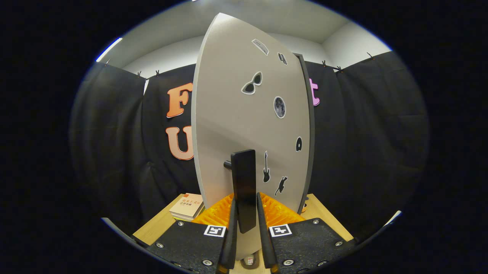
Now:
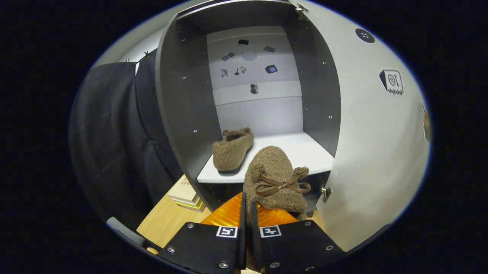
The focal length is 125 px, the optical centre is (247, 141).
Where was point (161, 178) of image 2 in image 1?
[155, 197]
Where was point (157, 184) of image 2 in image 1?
[149, 201]
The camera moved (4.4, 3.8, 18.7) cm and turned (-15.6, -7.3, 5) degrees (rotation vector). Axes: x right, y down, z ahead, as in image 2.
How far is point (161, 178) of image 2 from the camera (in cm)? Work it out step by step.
Same point in image 1: (155, 197)
Lens distortion: too large to triangulate
Depth: about 87.2 cm
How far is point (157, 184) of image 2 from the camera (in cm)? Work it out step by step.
Same point in image 1: (149, 201)
Lens distortion: too large to triangulate
Depth: about 84.7 cm
